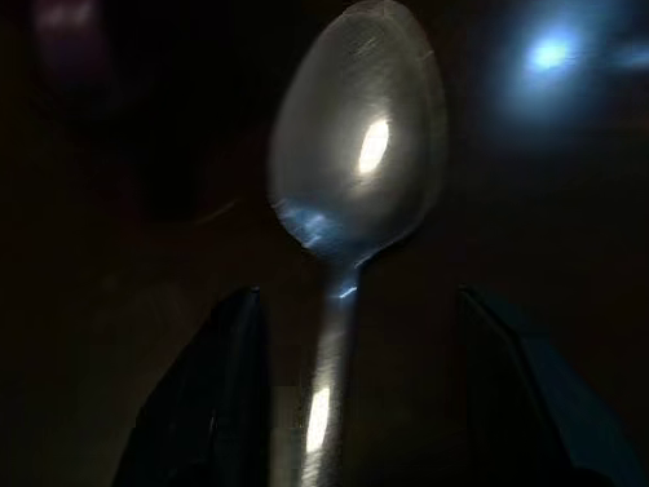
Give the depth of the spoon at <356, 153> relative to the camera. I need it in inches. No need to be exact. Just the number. 4
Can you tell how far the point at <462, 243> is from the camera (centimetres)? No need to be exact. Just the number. 12
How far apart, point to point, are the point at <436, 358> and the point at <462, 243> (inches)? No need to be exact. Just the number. 1
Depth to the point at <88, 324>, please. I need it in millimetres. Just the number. 110
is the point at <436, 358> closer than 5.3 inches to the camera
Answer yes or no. Yes
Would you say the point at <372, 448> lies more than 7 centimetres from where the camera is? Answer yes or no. Yes
